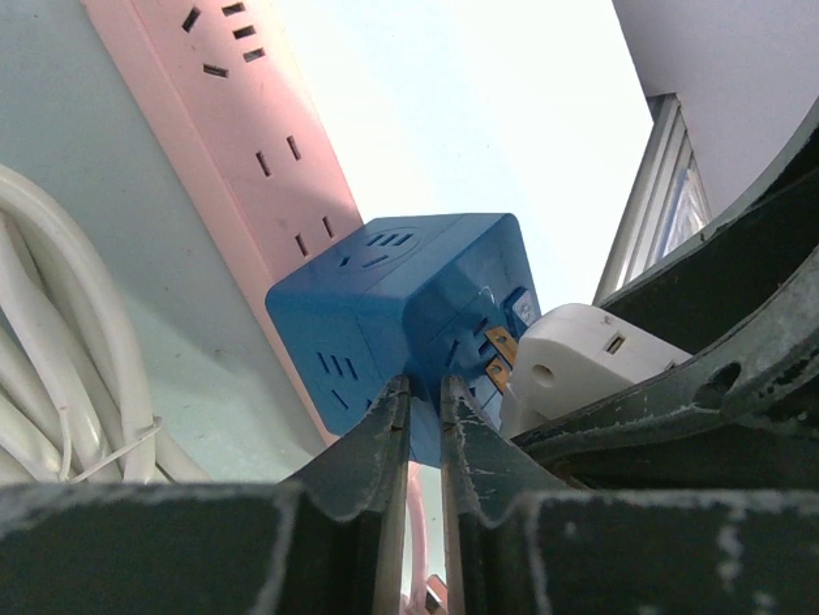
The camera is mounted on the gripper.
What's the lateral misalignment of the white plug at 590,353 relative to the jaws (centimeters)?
That's 3.7 centimeters right.
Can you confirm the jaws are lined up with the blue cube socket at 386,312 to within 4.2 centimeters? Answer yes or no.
yes
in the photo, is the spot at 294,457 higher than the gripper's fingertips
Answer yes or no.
No.
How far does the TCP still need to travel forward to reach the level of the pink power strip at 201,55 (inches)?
Roughly 2.9 inches ahead of the tips.
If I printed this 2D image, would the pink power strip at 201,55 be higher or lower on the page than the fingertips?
The pink power strip at 201,55 is higher in the 2D image.
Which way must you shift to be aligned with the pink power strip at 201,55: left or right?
I'm going with left.
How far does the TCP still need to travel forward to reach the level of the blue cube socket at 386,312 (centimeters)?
About 1.0 centimeters, forward only.
